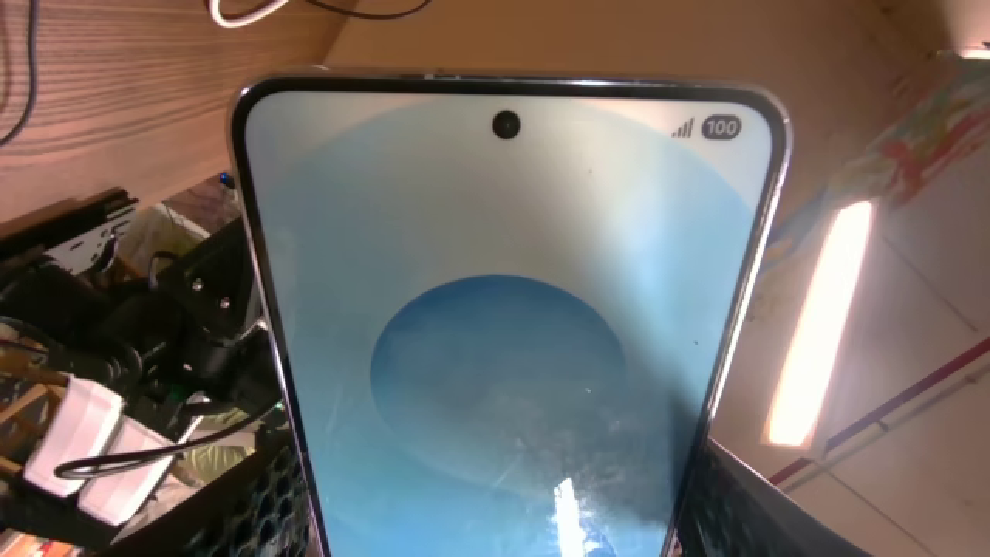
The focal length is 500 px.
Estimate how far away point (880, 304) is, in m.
2.314
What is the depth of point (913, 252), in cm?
224.4
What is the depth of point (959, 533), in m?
2.113
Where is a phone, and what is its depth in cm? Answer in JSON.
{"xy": [506, 225], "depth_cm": 6.7}
